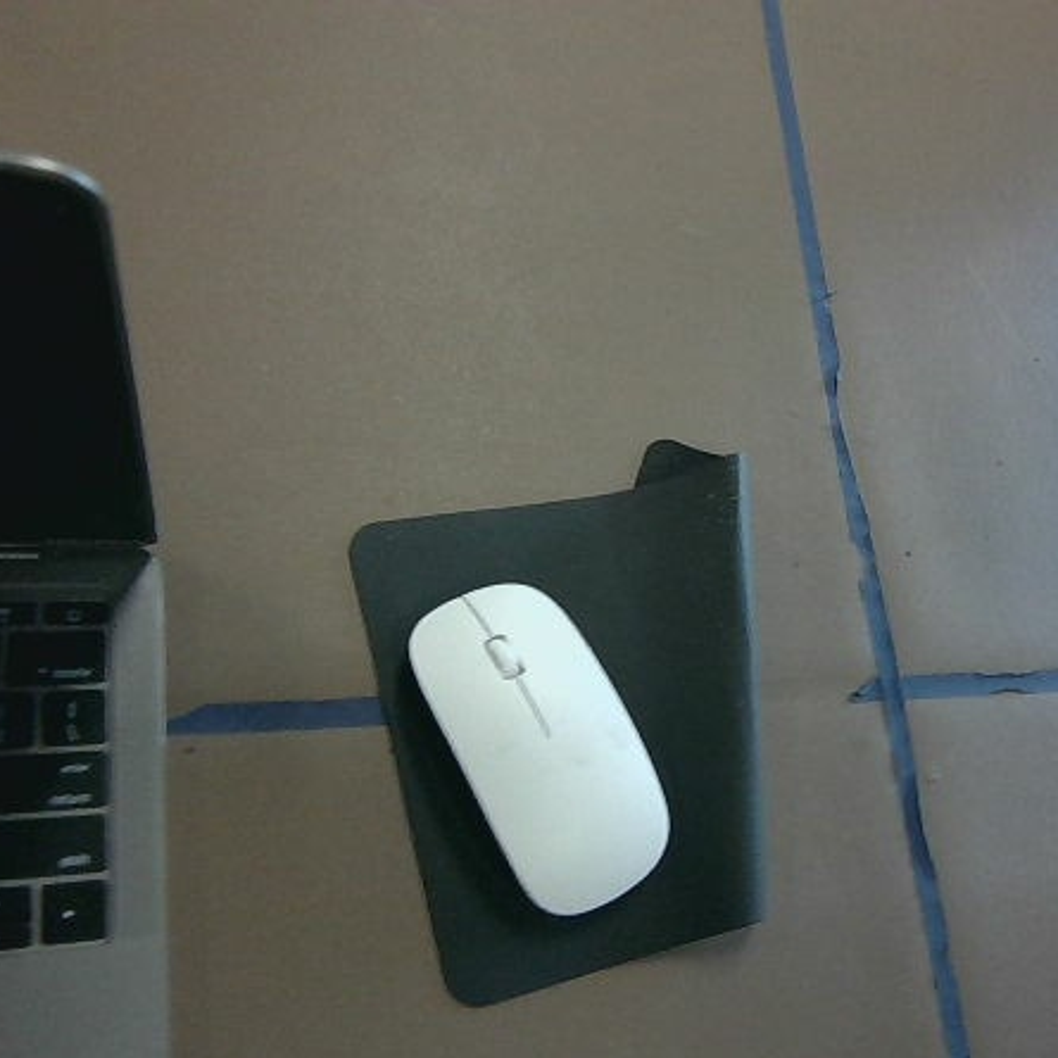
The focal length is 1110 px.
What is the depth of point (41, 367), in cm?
22.2
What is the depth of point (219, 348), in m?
0.384
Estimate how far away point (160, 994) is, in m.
0.315
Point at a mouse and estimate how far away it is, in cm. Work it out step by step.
Pixel: (538, 726)
Endpoints: (469, 593), (622, 894)
Size in the image = √((622 - 469)² + (894 - 593)²) = 338 px
True size ≈ 11.1 cm
Distance from the camera = focal length · true size / size in the image = 1110 · 11.1 / 338 = 36.5 cm
